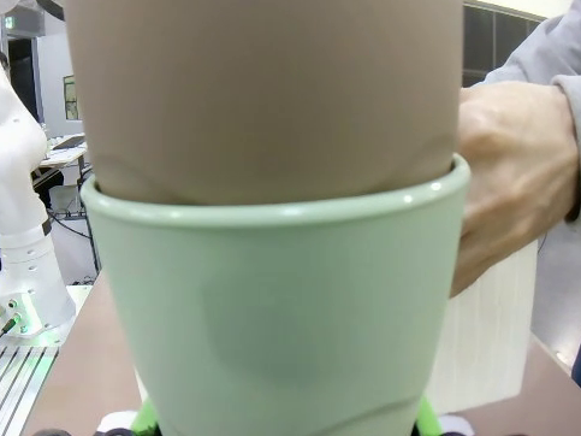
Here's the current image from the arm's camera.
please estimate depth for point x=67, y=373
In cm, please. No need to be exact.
43 centimeters

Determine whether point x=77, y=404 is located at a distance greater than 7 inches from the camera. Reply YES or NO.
YES

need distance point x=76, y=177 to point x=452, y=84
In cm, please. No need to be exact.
267 centimeters

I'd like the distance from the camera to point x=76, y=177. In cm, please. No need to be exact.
238 centimeters

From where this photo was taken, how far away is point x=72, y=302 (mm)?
807 millimeters

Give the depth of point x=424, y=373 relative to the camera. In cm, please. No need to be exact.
9 centimeters

